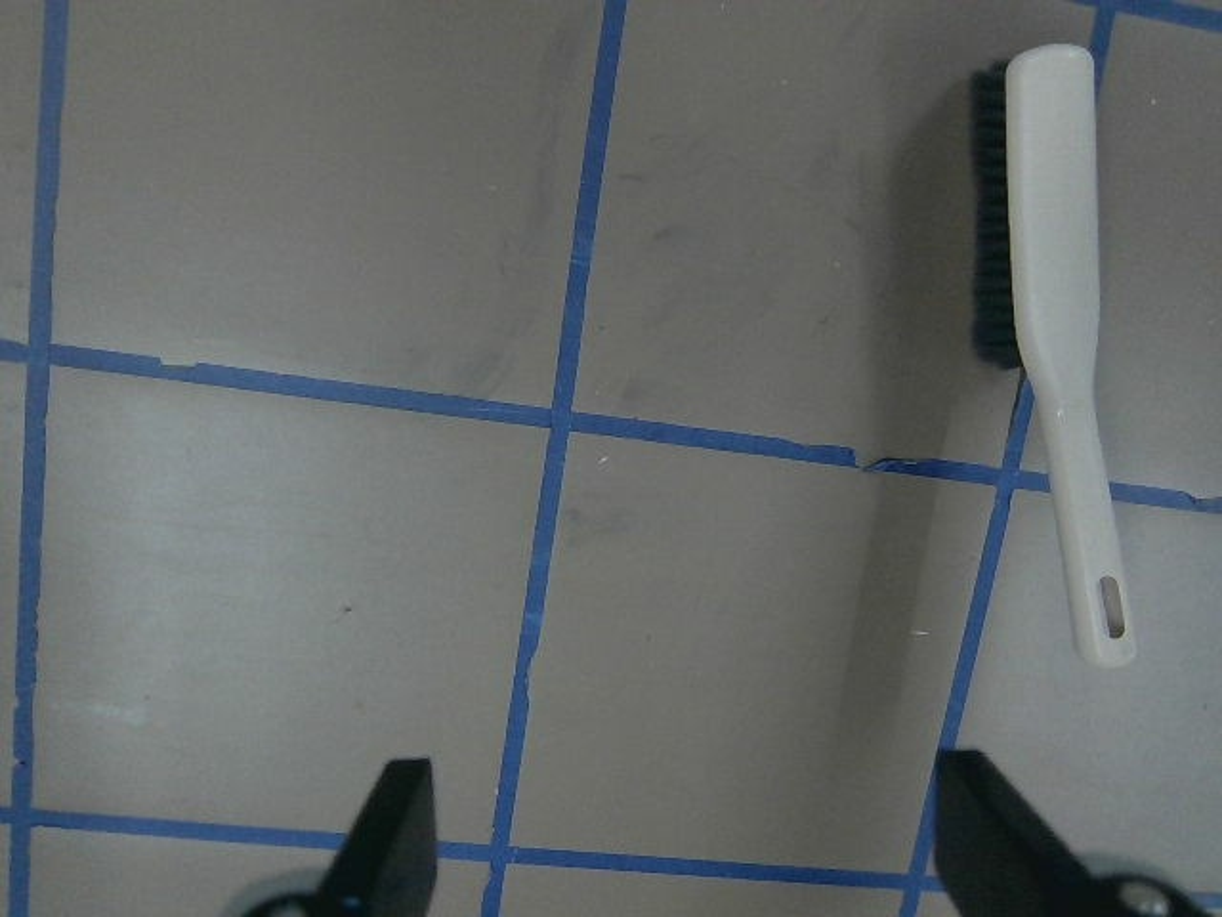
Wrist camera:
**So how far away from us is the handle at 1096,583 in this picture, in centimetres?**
The handle at 1096,583 sits 39.3 cm from the camera.

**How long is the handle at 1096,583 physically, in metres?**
Based on the photo, the length of the handle at 1096,583 is estimated at 0.117 m.

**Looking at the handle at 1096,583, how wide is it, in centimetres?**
The real-world width of the handle at 1096,583 is close to 2.4 cm.

